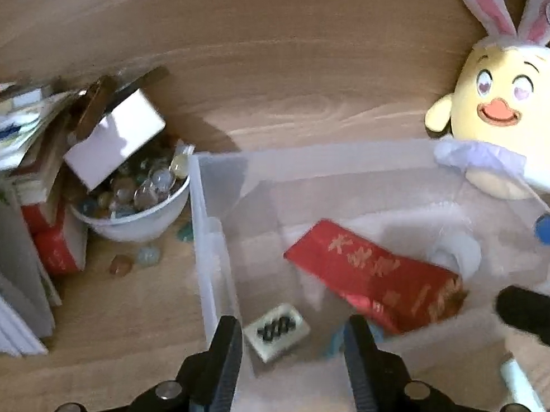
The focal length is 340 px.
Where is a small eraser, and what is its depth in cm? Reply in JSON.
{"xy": [280, 327], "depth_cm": 19.9}
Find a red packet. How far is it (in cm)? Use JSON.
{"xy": [401, 292], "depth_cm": 21.6}
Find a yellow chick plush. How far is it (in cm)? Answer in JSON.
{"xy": [516, 96], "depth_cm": 25.7}
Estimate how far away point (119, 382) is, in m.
0.185
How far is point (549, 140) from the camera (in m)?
0.252
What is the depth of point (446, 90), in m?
0.366
